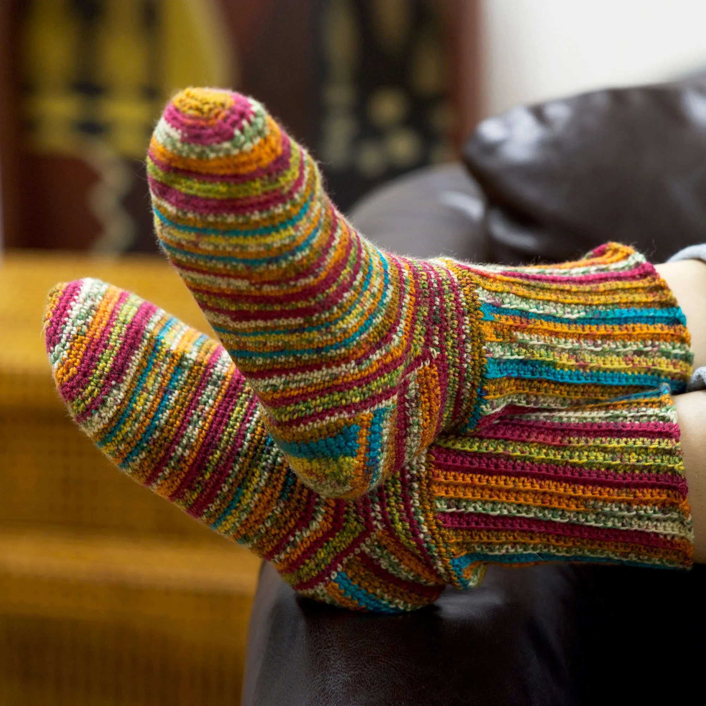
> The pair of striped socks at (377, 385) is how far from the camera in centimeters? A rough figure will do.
62 centimeters
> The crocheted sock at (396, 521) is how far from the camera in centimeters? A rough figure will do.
64 centimeters
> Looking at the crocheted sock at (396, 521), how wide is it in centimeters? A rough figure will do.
10 centimeters
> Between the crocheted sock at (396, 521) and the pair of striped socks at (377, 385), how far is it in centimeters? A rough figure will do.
8 centimeters
